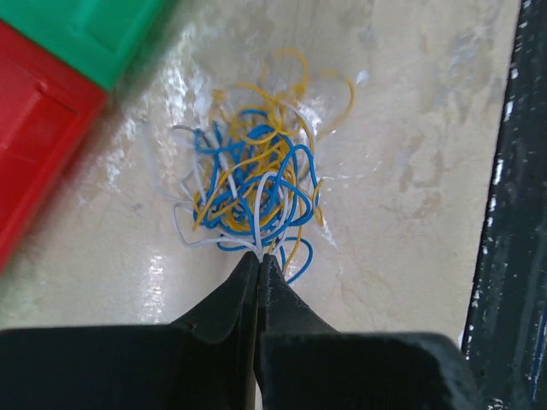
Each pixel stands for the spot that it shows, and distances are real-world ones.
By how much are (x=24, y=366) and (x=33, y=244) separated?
7.71 inches

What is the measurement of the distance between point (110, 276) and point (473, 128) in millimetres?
258

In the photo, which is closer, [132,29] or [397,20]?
[132,29]

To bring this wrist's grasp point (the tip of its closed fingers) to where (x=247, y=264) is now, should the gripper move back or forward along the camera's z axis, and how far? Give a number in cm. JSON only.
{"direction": "back", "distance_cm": 2.1}

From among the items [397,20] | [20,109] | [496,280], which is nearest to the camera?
[20,109]

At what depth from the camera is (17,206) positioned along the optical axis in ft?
0.510

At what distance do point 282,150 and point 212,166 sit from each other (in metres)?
0.044

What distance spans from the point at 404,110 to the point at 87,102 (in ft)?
0.613

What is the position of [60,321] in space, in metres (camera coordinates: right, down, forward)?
(-0.129, 0.067, 0.195)

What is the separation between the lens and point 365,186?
0.221m

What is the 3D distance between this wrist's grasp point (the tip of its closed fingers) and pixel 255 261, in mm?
17

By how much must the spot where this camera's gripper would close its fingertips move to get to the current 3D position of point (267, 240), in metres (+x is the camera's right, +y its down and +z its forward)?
(0.002, -0.006, 0.037)

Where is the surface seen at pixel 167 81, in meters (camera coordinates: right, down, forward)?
(-0.065, -0.074, 0.193)

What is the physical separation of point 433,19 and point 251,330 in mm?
235

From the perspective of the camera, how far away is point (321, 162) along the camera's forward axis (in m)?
0.214

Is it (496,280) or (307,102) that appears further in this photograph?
(496,280)

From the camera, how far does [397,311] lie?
0.234 meters

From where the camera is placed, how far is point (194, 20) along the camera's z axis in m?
0.193

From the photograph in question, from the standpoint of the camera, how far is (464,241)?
0.238 metres

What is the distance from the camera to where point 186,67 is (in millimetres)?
194

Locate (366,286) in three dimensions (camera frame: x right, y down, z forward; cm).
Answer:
(6.0, 5.4, 22.8)

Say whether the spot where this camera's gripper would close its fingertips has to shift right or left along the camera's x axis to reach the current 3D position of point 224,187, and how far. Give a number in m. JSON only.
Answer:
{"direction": "left", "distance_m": 0.024}

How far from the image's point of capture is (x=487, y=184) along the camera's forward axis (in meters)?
0.238

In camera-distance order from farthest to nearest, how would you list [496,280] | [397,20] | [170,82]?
1. [496,280]
2. [397,20]
3. [170,82]

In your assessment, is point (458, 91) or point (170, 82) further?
point (458, 91)

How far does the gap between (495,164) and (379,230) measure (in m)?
0.099

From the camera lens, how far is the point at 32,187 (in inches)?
6.15
